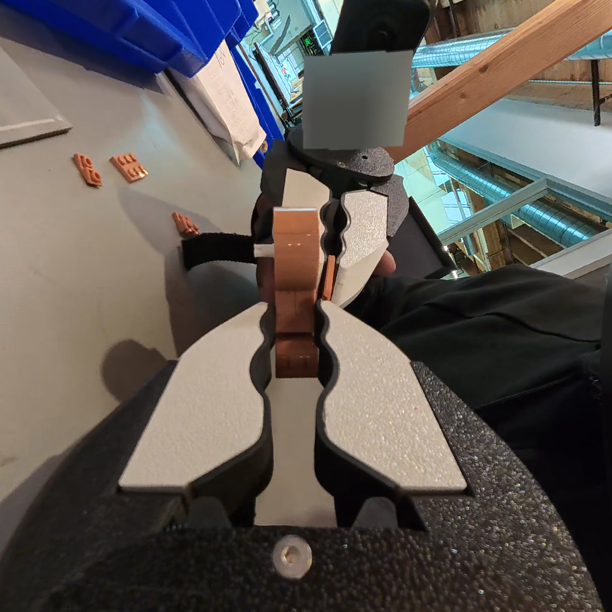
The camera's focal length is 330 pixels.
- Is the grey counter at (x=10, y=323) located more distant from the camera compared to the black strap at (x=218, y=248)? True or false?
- false
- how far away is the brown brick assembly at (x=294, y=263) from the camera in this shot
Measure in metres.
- Its depth is about 0.121 m.
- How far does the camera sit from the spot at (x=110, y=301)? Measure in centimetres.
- 15.1 cm or so.
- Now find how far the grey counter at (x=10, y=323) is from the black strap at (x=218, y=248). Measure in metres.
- Roughly 0.127 m.
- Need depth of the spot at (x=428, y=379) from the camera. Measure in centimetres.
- It's 8.8 cm away.
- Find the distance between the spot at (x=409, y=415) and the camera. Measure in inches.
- Approximately 3.0 in.
